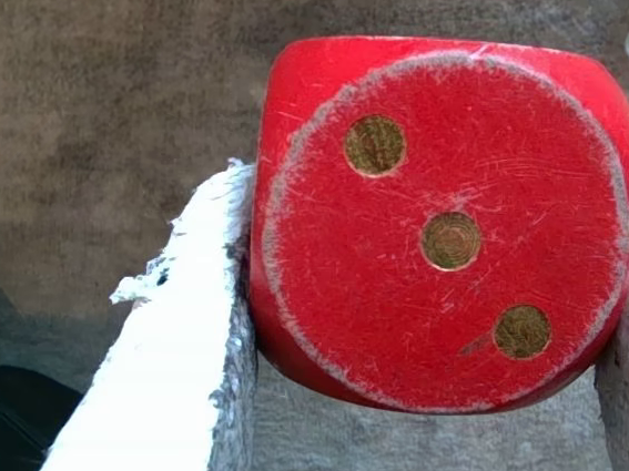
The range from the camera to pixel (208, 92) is 19.7in.
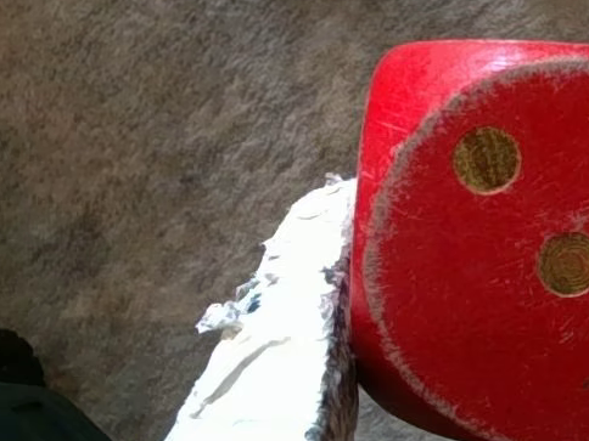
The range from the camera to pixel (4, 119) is 24.6in.
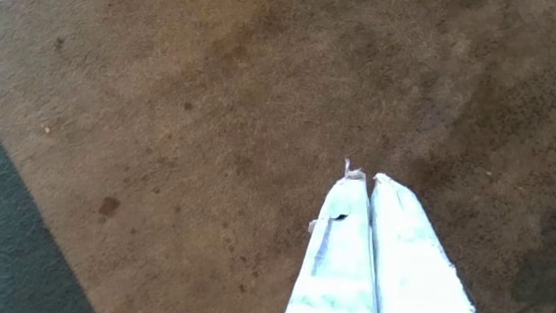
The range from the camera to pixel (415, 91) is 23.2in.
